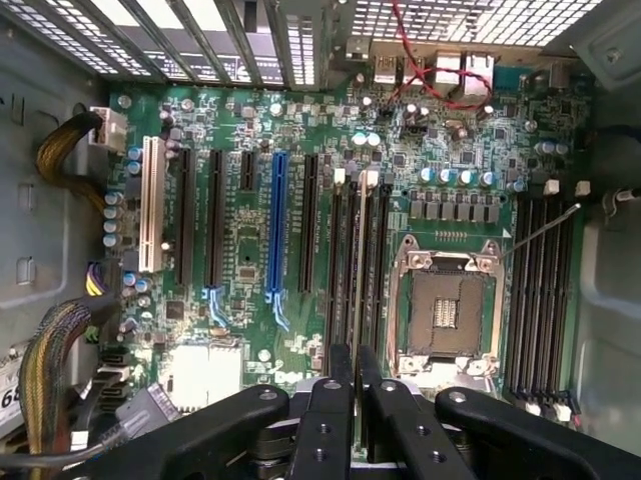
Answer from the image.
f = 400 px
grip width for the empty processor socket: 47 mm
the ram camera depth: 257 mm
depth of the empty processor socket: 265 mm
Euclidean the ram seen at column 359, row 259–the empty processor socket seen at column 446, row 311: 70 mm
